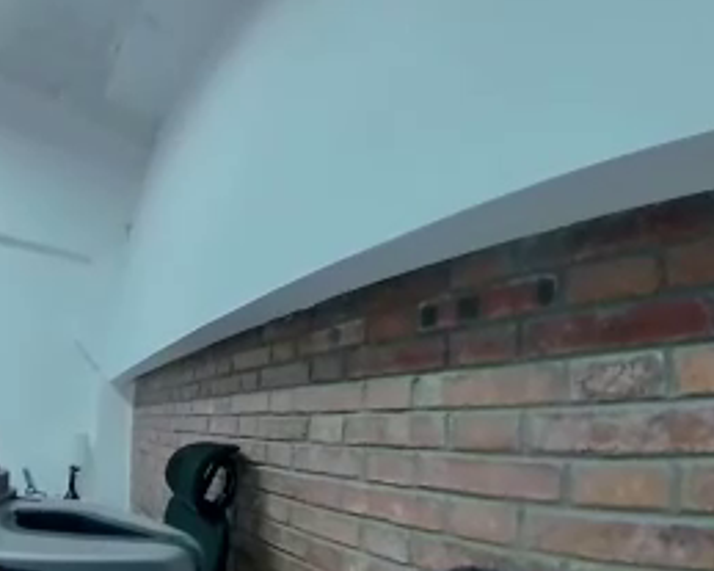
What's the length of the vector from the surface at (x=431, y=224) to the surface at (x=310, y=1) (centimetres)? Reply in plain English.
Close to 96.9 centimetres.
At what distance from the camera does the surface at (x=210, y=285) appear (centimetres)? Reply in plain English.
Roughly 100.1 centimetres from the viewpoint.
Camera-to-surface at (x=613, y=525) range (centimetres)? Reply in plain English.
About 31.9 centimetres.
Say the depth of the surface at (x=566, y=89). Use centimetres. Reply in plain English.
The depth is 36.4 centimetres.
